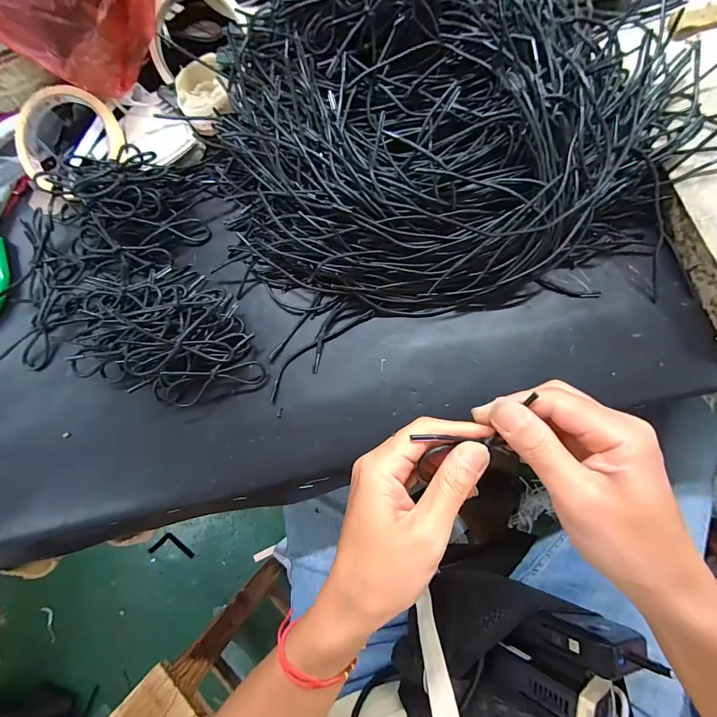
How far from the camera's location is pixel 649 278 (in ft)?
0.90

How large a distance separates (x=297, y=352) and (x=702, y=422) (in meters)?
0.43

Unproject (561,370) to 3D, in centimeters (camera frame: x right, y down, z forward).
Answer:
(15.4, 0.9, 26.9)

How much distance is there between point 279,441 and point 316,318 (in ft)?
0.34

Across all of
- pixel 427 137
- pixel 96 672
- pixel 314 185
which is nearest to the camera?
pixel 427 137

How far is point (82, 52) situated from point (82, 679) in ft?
4.45

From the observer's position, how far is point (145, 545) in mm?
956

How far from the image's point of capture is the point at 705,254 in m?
0.26

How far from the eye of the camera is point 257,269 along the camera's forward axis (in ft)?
0.99

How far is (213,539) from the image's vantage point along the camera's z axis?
946 millimetres

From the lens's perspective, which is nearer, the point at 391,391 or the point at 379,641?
the point at 391,391

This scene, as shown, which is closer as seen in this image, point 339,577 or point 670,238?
point 339,577

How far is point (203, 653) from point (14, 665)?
848 millimetres

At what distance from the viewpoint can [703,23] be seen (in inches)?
11.23

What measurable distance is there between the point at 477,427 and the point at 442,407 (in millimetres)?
70

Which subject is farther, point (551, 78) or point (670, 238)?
point (670, 238)

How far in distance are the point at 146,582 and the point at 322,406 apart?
102.5 centimetres

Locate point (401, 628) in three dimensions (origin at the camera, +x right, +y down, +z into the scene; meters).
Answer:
(0.041, 0.256, 0.338)

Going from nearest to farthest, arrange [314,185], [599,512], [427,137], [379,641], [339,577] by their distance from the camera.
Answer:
[599,512] < [339,577] < [427,137] < [314,185] < [379,641]

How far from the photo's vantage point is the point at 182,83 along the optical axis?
1.017 feet

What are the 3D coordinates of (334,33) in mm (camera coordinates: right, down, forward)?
(-19, -253, 277)

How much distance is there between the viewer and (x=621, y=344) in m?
0.27

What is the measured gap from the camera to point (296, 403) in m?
0.28
